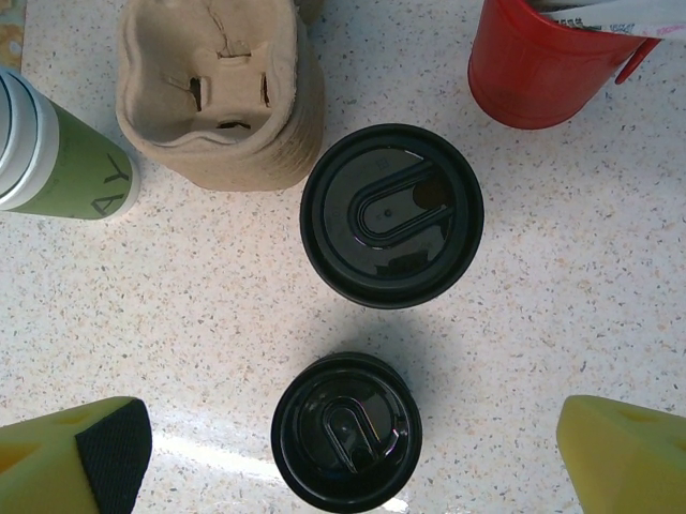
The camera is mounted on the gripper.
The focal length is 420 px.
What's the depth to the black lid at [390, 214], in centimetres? Its depth is about 19.1 cm.
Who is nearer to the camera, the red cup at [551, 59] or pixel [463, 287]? Going with the red cup at [551, 59].
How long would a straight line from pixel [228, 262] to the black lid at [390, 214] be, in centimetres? That's roughly 17.9 cm.
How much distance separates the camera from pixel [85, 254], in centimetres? Around 34.9 cm.
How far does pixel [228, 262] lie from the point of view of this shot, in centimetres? It's roughly 33.0 cm from the lens.
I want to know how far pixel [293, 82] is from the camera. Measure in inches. About 8.4 in.
